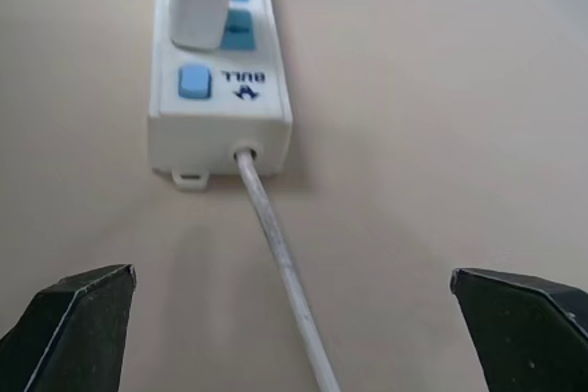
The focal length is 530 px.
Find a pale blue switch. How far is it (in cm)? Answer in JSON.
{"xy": [196, 78], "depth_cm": 20.6}
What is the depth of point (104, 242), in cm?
19.8
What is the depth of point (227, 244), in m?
0.206
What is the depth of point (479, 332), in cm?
9.5
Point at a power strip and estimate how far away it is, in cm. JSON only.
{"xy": [220, 103], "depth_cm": 20.3}
